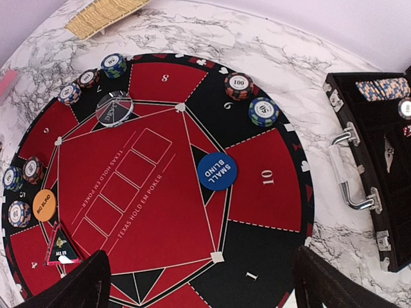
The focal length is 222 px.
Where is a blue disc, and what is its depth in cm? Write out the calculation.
Location: (217, 170)
Edges: (197, 171), (237, 171)
Size in the image = 237 − 197 = 40 px
Actual size ≈ 4.8 cm
Distance from the camera = focal length × actual size ÷ size in the image = 222 × 4.8 ÷ 40 = 26.6 cm
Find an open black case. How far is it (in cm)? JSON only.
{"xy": [379, 161], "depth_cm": 22.2}
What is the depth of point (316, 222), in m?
0.237
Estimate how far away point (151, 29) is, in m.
0.396
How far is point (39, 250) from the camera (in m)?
0.240
